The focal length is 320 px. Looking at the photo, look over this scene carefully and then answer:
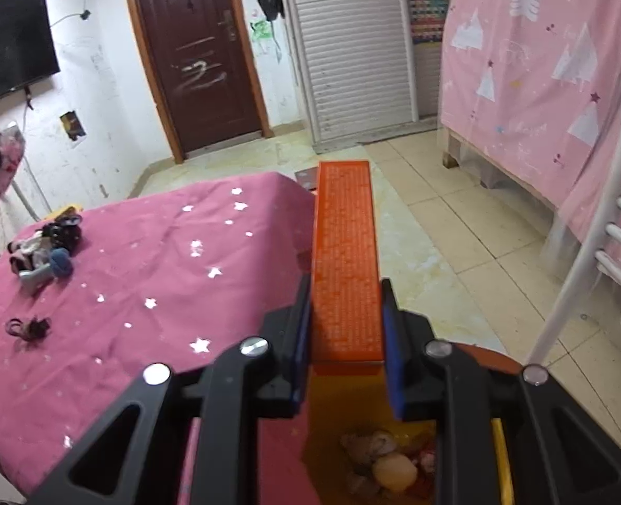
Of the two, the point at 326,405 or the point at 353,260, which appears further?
the point at 326,405

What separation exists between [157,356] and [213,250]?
0.114 metres

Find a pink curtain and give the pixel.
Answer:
(600,39)

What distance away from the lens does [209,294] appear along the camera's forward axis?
24.5cm

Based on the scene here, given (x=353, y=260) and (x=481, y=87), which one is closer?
(x=353, y=260)

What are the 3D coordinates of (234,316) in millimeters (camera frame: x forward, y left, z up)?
(226, 55, -46)

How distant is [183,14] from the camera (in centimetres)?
187.0

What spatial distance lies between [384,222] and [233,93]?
1.767 m

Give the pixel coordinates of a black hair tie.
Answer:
(26,330)

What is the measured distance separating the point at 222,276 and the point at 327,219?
16.1 cm

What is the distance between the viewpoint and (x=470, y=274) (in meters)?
1.110

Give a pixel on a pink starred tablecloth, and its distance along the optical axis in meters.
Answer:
(141, 301), 0.252 meters

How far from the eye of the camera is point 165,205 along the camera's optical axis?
371 millimetres

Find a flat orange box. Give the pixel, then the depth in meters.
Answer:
[347,259], 0.113 meters

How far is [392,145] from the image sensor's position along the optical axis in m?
2.030

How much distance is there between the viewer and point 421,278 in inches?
45.92

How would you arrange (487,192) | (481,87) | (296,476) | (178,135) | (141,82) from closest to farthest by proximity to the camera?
(296,476)
(481,87)
(487,192)
(141,82)
(178,135)

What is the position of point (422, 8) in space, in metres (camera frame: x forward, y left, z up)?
(1.561, -0.701, 1.580)

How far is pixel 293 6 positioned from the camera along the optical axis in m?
1.472

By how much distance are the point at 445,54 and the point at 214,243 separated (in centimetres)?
157.1

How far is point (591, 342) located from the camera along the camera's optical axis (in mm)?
733
